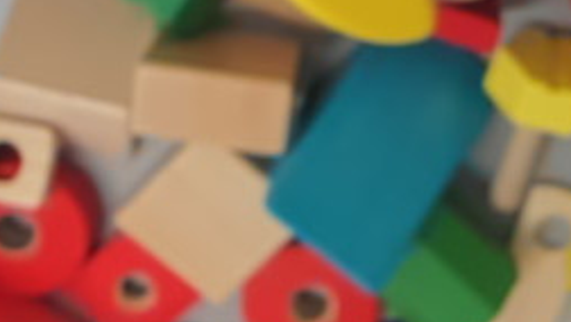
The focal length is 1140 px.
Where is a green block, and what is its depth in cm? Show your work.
Position in the image: (449, 286)
Edges: (410, 255), (492, 315)
Size in pixels = sqrt((492 - 410)^2 + (315 - 255)^2) = 102 px
Actual size ≈ 3.2 cm
Depth = focal length * actual size / size in pixels = 1140 * 3.2 / 102 = 35.8 cm
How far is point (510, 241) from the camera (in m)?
0.388
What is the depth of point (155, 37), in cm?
35.6
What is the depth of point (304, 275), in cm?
37.9
